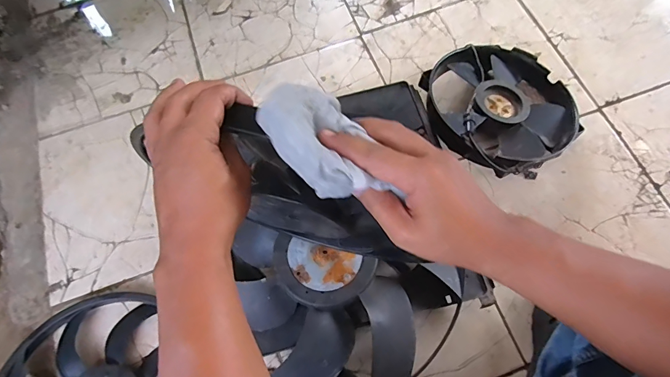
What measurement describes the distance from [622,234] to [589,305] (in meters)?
0.566

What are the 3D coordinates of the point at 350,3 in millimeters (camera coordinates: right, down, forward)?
(40, -463, 986)

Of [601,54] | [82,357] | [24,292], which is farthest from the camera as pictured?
[601,54]

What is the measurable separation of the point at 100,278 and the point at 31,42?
0.627 meters

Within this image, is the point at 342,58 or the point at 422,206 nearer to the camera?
the point at 422,206

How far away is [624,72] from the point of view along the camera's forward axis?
0.832 meters

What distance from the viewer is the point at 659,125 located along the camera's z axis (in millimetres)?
787

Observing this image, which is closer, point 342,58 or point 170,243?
point 170,243

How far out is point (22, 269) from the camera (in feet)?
2.495

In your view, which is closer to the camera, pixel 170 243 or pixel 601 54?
pixel 170 243

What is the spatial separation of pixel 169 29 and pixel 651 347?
1.072 metres

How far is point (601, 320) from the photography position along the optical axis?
257mm

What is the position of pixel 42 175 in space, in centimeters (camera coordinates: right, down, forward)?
(-61.9, -2.7, 82.9)

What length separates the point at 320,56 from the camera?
929 mm

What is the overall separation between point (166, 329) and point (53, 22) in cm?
106.1

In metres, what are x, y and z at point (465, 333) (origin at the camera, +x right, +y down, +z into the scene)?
(0.230, 0.254, 0.652)

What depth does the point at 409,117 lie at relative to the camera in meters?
0.789

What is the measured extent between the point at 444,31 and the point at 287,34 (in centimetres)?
38.0

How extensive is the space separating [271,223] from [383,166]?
416 millimetres

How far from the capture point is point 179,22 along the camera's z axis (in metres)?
0.975

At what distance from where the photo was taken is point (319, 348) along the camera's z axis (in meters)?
0.596

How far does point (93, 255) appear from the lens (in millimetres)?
775

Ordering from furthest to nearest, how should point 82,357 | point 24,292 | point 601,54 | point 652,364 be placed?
point 601,54, point 24,292, point 82,357, point 652,364
